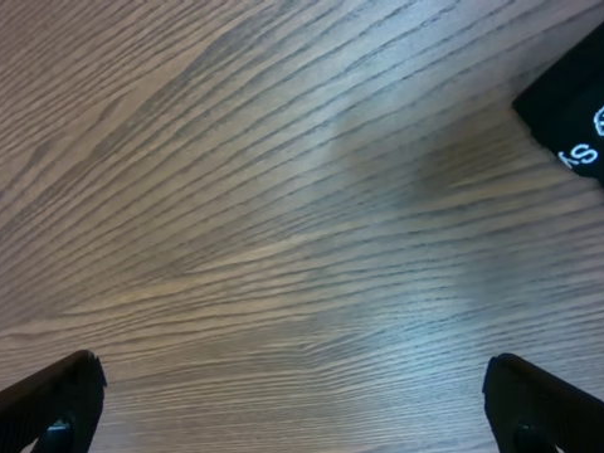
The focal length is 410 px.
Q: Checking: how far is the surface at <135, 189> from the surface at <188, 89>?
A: Around 0.079 meters.
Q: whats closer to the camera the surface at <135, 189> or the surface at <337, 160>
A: The surface at <337, 160>.
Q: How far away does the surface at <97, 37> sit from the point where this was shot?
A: Around 0.239 meters.
